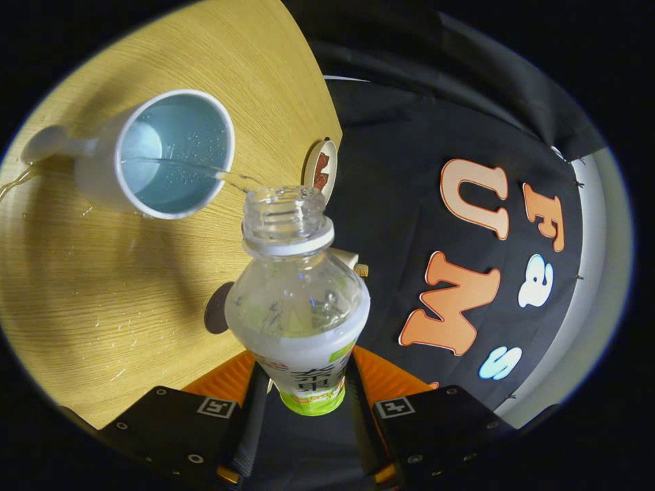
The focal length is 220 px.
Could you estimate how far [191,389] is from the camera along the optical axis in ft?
0.23

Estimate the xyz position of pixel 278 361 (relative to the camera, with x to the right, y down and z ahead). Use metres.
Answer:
(-0.019, 0.054, 0.078)

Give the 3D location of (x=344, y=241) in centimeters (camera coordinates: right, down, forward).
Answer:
(5.5, -1.4, 70.4)

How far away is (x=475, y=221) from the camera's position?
637mm

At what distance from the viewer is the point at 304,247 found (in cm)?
7.6

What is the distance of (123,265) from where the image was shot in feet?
0.49

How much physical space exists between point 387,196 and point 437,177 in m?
0.21

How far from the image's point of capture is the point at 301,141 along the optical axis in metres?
0.48

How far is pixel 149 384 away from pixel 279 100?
583mm

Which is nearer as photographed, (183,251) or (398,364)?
(183,251)

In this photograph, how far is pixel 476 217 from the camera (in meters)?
0.64

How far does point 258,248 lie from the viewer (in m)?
0.08

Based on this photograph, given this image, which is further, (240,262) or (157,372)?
(240,262)

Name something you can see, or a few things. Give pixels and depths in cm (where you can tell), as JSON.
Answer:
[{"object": "wooden table", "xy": [91, 287]}, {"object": "clear plastic bottle", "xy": [297, 300]}, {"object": "round coaster", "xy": [321, 171], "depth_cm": 58.5}, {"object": "white cup", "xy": [166, 153]}]

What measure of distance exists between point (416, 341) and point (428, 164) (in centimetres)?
68.6

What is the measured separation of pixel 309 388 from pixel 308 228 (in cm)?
10.4

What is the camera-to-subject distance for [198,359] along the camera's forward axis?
278mm

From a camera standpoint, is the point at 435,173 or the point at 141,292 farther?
the point at 435,173
